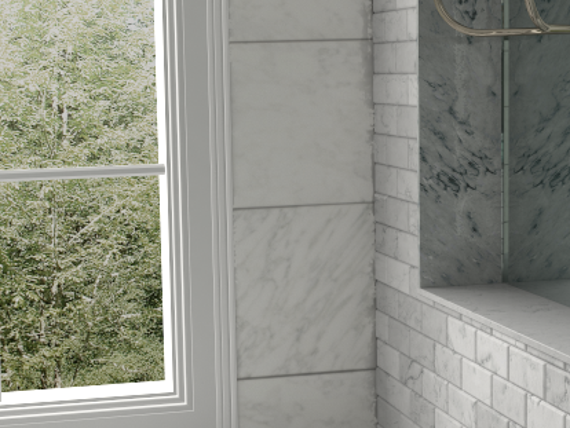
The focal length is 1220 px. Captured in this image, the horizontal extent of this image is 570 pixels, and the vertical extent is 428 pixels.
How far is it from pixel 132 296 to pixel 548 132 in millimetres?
5722

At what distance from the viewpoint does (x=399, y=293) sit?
267cm

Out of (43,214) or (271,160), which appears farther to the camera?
(43,214)

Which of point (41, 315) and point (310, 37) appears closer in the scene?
point (310, 37)

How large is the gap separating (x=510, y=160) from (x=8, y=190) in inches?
216

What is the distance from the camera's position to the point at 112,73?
7656 millimetres

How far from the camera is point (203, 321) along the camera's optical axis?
271 centimetres

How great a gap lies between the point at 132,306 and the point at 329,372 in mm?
5175

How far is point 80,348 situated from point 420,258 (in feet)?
18.2

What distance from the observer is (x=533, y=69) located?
7.93 feet

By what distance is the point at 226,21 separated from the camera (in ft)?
8.68

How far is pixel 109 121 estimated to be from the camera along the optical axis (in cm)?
769

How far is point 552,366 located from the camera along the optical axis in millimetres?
2016

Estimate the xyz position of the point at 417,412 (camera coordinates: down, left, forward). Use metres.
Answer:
(0.41, -0.28, 2.60)

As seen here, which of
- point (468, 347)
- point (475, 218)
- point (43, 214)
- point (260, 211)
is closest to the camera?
point (468, 347)

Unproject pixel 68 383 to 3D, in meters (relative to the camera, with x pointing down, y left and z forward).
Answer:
(1.09, 1.40, 7.80)

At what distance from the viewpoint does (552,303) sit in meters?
2.37

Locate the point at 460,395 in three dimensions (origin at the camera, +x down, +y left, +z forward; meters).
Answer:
(0.35, -0.33, 2.38)

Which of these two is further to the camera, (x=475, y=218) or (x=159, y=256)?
(x=159, y=256)

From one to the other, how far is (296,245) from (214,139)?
31 cm

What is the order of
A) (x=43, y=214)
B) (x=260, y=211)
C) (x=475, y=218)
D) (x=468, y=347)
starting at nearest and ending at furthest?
(x=468, y=347), (x=475, y=218), (x=260, y=211), (x=43, y=214)

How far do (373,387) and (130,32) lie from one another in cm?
520

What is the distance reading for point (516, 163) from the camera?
2.51 meters
